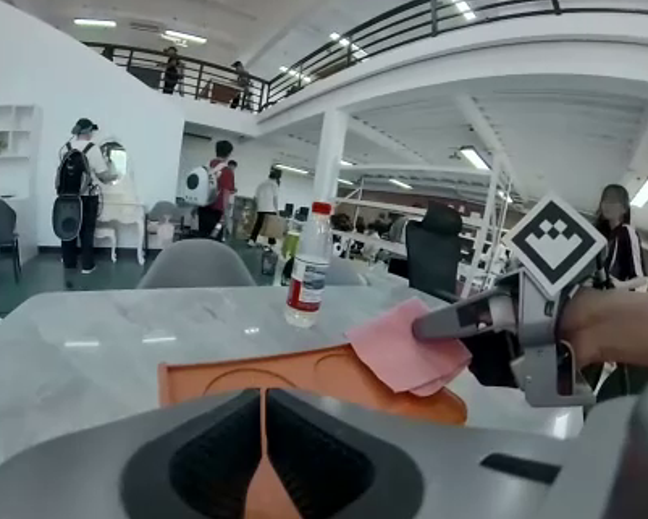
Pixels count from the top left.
Need the closer of the surface at (382,362) and the surface at (414,241) to the camera.
surface at (382,362)
Need the closer of the surface at (197,422) and the surface at (301,46) to the camera.
surface at (197,422)
How far back from the lens is the surface at (357,256)? Report lengths in m. No need to be exact. Just the number.
3.8
